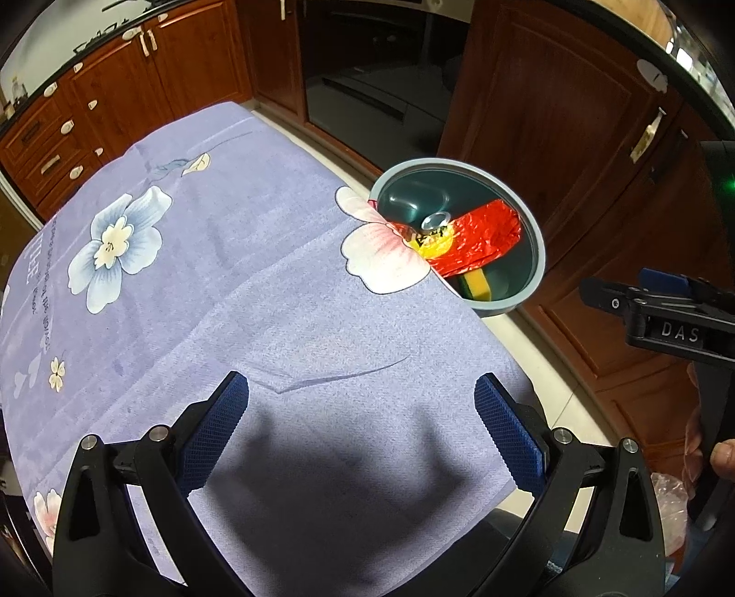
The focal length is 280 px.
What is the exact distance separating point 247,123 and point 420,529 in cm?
45.9

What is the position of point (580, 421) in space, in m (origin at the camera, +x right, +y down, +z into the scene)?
(0.650, 0.363, 0.583)

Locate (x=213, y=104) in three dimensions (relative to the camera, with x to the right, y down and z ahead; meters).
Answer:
(-0.707, -0.938, 0.991)

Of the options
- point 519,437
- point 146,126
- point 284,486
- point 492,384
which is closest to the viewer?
point 519,437

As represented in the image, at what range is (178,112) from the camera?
88.9 centimetres

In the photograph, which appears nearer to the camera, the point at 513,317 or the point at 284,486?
the point at 284,486

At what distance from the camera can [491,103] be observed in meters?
0.39

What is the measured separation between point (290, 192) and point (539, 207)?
472mm

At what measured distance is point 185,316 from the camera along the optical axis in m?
0.19

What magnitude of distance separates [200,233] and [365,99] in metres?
0.65

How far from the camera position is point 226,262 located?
210 millimetres

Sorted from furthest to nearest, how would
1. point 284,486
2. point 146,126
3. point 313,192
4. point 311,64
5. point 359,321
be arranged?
point 146,126, point 311,64, point 313,192, point 359,321, point 284,486

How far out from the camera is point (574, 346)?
0.56 metres

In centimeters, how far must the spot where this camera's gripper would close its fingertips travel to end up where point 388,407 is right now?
5.4

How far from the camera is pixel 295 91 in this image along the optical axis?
2.700 feet

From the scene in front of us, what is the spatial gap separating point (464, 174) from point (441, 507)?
15.70 inches

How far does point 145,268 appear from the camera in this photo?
0.21 m

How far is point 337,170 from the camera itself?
3.133 feet

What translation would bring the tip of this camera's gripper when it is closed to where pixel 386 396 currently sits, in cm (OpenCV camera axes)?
(1.7, 2.8, 4.1)

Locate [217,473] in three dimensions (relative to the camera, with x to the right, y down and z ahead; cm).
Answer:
(-9.3, 11.5, 14.2)

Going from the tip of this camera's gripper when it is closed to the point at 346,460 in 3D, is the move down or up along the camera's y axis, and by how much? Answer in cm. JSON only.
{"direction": "down", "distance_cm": 6.5}

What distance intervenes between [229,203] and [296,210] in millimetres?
69

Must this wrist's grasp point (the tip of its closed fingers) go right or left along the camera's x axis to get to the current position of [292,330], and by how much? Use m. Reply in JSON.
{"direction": "left", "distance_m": 0.045}

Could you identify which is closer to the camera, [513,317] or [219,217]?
[219,217]

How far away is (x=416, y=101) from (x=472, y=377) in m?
0.61

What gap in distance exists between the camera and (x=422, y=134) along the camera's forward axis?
1.904ft

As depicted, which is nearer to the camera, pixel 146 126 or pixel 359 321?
pixel 359 321
